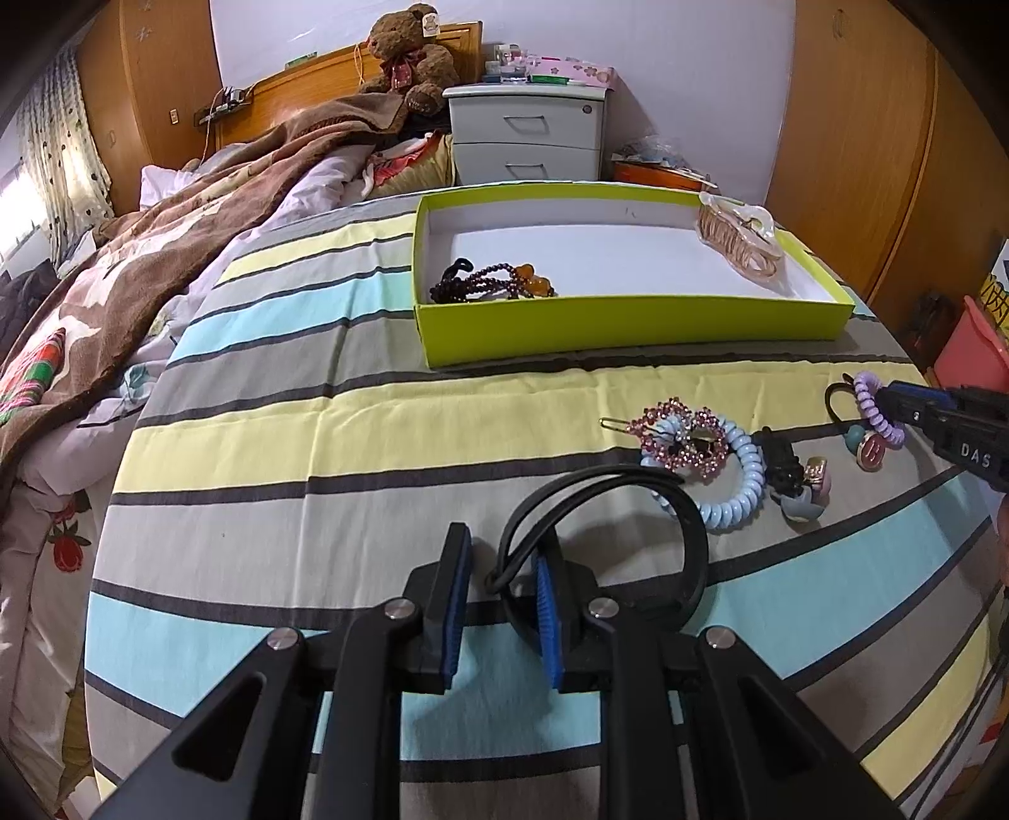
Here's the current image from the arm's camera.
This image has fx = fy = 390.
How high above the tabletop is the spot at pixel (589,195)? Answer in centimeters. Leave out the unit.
2.4
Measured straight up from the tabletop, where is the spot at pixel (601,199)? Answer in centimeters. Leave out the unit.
2.1
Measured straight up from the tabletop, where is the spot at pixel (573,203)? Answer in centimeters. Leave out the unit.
1.8
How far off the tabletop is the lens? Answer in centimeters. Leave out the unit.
12.4
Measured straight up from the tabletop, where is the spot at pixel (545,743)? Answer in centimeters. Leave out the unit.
0.0
